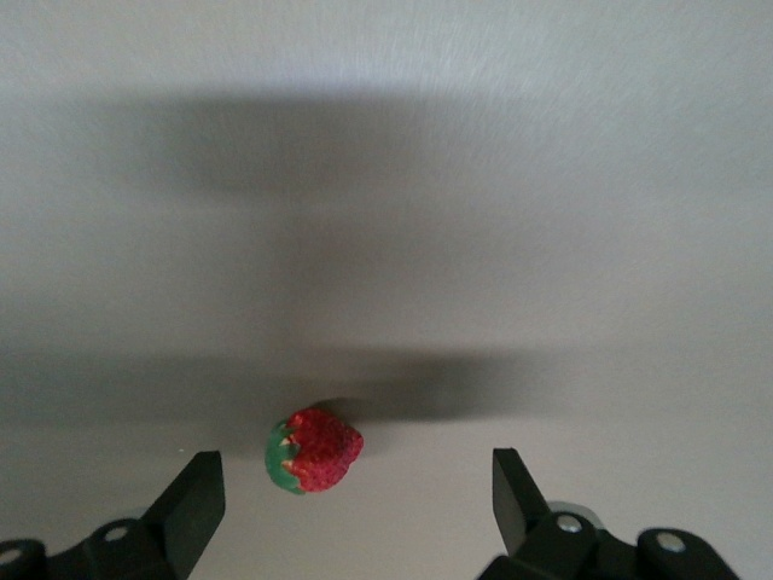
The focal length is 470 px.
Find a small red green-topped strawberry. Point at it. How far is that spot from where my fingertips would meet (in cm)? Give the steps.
Where the fingertips would meet: at (358, 462), depth ≈ 16.4 cm
Small red green-topped strawberry: at (312, 450), depth ≈ 17.4 cm
Ahead = object depth - fingertip depth = 17.4 - 16.4 = 1.0 cm
Right of the fingertips ≈ -1.8 cm
Down from the fingertips ≈ -0.1 cm
Distance = sqrt(ahead^2 + right^2 + down^2) = sqrt(1.0^2 + (-1.8)^2 + (-0.1)^2) = 2.1 cm
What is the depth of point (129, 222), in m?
0.169
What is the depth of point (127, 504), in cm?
21.4
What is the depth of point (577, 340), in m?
0.188
